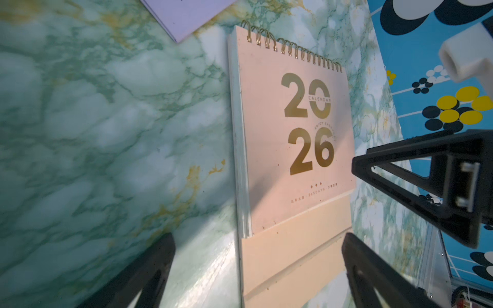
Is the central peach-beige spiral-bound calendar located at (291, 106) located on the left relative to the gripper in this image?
No
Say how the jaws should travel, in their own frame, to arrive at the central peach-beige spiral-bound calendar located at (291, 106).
Right: 1.2 in, then up: 1.9 in, then forward: 3.2 in
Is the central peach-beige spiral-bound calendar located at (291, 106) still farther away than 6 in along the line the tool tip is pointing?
No
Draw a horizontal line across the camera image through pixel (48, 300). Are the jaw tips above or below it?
Above
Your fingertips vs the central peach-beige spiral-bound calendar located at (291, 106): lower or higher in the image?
Lower
